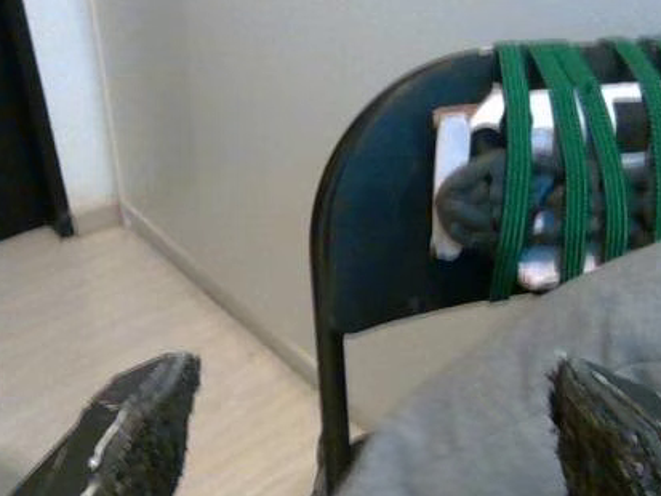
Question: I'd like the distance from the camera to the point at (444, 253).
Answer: 44 cm

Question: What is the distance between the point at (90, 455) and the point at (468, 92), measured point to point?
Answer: 40 cm

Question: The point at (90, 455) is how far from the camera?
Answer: 8 cm

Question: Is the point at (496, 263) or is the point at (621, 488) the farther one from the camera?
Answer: the point at (496, 263)

